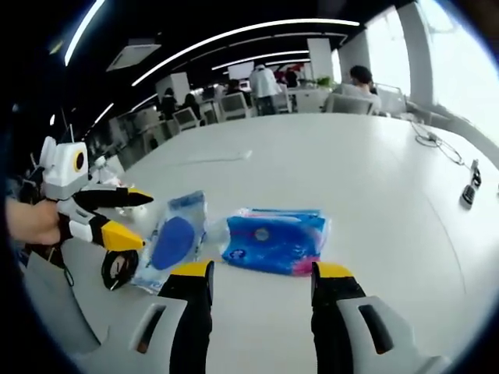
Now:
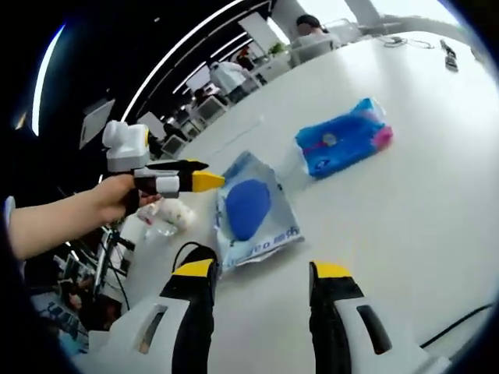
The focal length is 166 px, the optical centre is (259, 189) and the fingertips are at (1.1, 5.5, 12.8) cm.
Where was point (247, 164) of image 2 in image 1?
[195, 203]
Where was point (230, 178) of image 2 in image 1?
[179, 205]
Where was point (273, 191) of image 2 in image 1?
[194, 246]
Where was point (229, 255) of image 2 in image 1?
[141, 273]
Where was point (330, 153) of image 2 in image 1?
[252, 248]
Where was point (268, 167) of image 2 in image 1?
[203, 221]
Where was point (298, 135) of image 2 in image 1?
[231, 218]
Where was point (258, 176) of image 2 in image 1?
[194, 222]
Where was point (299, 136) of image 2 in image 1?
[231, 219]
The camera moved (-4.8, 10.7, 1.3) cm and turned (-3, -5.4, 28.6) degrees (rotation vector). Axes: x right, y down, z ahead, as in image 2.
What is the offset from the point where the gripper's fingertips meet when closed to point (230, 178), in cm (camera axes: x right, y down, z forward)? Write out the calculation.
Same point in image 1: (179, 205)
Lens distortion: too large to triangulate
Estimated depth ~ 31.9 cm
Right of the camera ~ -5.7 cm
Down from the camera ~ -2.3 cm
Offset = (right, down, depth) - fingertips = (-5.7, -2.3, 31.9) - (1.1, 5.5, 12.8) = (-6.8, -7.8, 19.1) cm
Between the fingers? no
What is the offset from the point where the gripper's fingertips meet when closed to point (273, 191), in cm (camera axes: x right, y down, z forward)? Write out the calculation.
Same point in image 1: (194, 246)
Lens distortion: too large to triangulate
Estimated depth ~ 22.4 cm
Right of the camera = (x - centre x) * depth / focal length = (273 - 259) * 22.4 / 166 = 1.9 cm
Down from the camera = (y - centre y) * depth / focal length = (191 - 189) * 22.4 / 166 = 0.3 cm
Offset = (right, down, depth) - fingertips = (1.9, 0.3, 22.4) - (1.1, 5.5, 12.8) = (0.8, -5.2, 9.6) cm
Between the fingers? no
